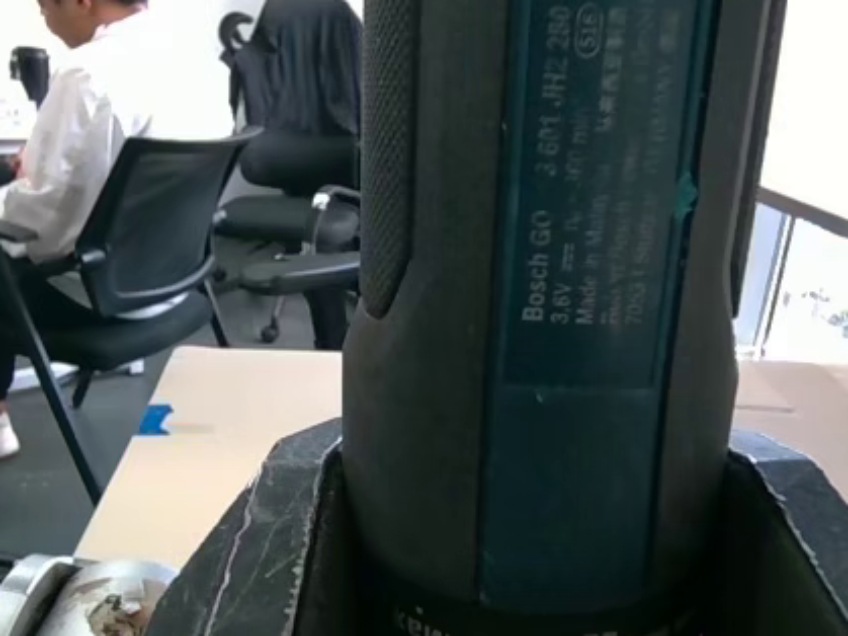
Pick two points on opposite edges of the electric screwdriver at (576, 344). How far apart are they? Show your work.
Actual size ≈ 3.3 cm
Edge pixels: (351, 333), (734, 352)
Size in the image = √((734 − 351)² + (352 − 333)²) = 383 px
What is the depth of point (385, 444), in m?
0.069
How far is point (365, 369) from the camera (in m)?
0.070
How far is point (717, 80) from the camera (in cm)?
5.9
